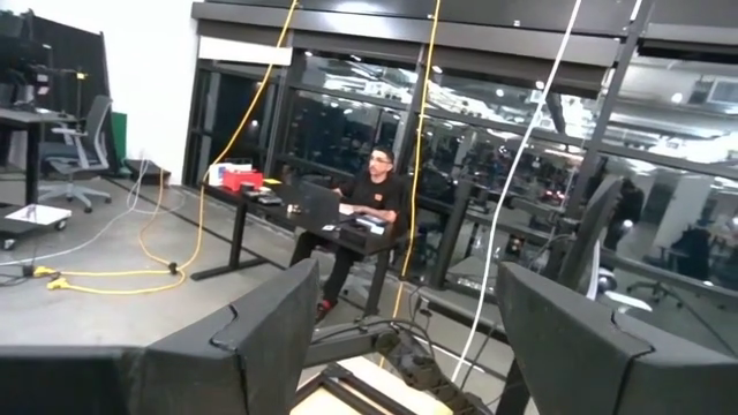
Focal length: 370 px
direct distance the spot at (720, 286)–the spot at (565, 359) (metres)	3.83
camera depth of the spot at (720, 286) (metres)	2.82
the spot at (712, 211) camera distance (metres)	2.82
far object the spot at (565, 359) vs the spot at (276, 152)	spot at (276, 152)
